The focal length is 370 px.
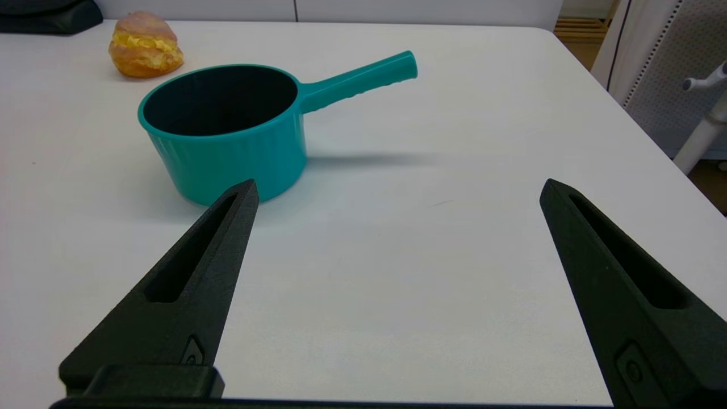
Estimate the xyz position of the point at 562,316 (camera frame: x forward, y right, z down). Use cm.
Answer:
(23.8, 13.0, 7.2)

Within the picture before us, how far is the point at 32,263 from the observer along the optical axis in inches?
9.91

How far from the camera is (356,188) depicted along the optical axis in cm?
31.1

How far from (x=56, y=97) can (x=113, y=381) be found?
47.4 cm

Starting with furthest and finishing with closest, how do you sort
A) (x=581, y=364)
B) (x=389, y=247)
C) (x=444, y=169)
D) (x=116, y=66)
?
(x=116, y=66)
(x=444, y=169)
(x=389, y=247)
(x=581, y=364)

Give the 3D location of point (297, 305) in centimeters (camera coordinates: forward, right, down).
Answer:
(23.9, -4.3, 6.5)

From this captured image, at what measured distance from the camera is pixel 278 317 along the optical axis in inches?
9.19

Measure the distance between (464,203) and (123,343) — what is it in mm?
268

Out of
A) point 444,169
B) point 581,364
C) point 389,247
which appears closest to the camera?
point 581,364

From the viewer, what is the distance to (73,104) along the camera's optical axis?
0.389 meters

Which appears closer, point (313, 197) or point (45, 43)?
point (313, 197)

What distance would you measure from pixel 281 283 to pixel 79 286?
0.440 feet

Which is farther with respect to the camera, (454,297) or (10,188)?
(10,188)

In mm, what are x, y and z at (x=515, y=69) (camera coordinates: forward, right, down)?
(474, 197, -179)

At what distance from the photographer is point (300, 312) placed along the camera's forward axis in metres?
0.236

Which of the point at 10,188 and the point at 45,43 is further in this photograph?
the point at 45,43

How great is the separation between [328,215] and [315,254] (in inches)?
1.46

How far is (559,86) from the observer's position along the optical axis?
44.1 centimetres

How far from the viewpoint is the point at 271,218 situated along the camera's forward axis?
0.287 m

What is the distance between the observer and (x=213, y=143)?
0.230 meters

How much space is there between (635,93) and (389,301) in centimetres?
110.9

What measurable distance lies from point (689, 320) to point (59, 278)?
0.323m

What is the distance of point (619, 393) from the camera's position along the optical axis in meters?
0.087
